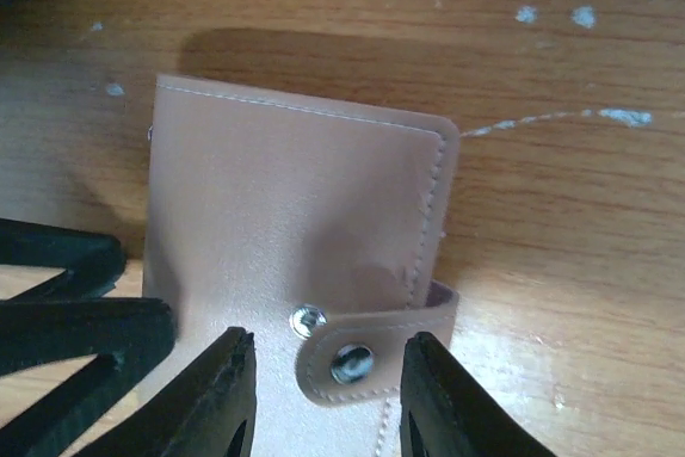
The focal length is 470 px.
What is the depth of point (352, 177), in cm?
10.3
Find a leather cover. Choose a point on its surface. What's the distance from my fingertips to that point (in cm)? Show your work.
Where the fingertips would meet: at (333, 350), depth ≈ 9.6 cm
Leather cover: at (291, 199), depth ≈ 10.7 cm
Forward = object depth - fingertip depth = 10.7 - 9.6 = 1.1 cm
Right of the fingertips ≈ -0.9 cm
Down from the fingertips ≈ -3.1 cm
Straight-line distance = √(forward² + right² + down²) = √(1.1² + (-0.9)² + (-3.1)²) = 3.4 cm
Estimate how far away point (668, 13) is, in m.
0.101
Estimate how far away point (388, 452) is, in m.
0.116
